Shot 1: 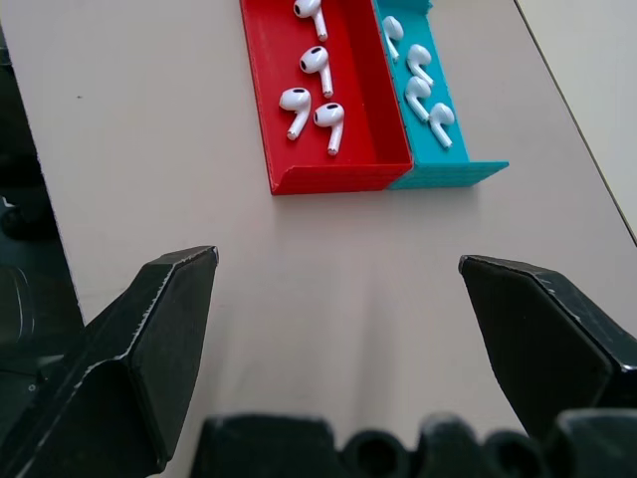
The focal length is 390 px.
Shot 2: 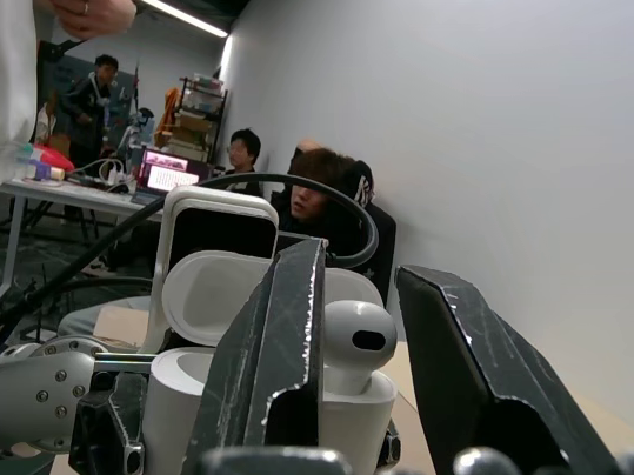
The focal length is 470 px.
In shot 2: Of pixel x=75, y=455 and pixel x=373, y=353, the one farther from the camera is pixel x=75, y=455.
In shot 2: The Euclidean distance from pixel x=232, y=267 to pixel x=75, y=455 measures 83 mm.
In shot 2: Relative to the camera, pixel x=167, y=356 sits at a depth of 148 mm.
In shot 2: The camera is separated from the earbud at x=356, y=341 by 115 mm.
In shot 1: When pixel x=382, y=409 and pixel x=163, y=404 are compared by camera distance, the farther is pixel x=382, y=409.
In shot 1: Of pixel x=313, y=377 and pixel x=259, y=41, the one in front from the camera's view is pixel x=313, y=377.
